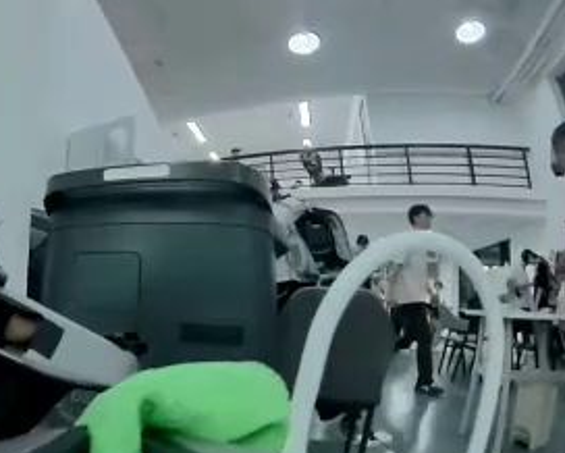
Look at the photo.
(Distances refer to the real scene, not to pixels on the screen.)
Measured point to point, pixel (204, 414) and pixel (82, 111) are 2.55 m apart.
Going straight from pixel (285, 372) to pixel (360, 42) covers 5.48 m.
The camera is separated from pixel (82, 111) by 1.99 m.
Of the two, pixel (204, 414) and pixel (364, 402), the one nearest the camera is pixel (204, 414).
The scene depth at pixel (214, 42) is 4.89 m.
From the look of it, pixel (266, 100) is 6.18 m from the camera.
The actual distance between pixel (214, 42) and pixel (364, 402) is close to 5.33 m.
